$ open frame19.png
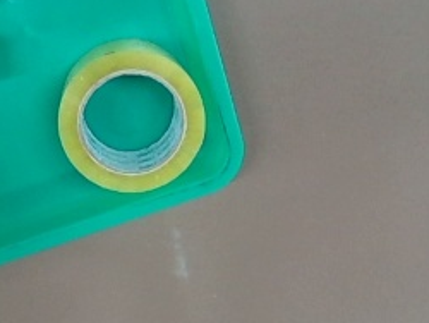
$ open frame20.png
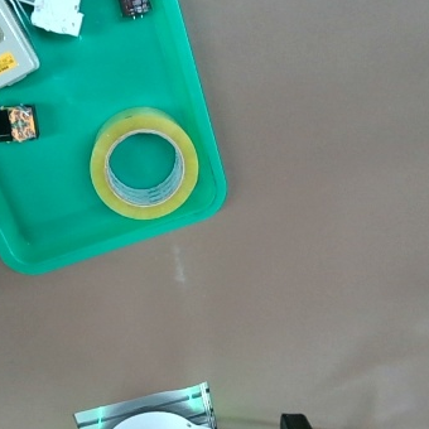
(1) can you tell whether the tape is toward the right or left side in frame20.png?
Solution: left
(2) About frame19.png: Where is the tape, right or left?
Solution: left
